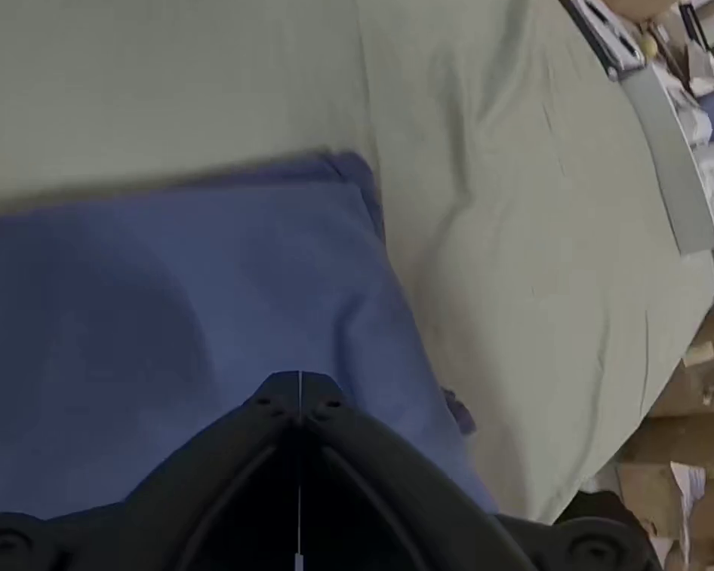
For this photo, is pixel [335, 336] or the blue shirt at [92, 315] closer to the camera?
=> blue shirt at [92, 315]
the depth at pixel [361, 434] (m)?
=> 0.081
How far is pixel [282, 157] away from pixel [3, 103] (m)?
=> 0.139
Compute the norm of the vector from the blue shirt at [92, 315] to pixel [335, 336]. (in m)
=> 0.107
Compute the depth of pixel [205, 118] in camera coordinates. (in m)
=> 0.184
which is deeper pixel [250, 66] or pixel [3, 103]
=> pixel [250, 66]
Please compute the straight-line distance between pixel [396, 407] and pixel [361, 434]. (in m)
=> 0.137
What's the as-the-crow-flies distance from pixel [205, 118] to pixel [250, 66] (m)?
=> 0.044
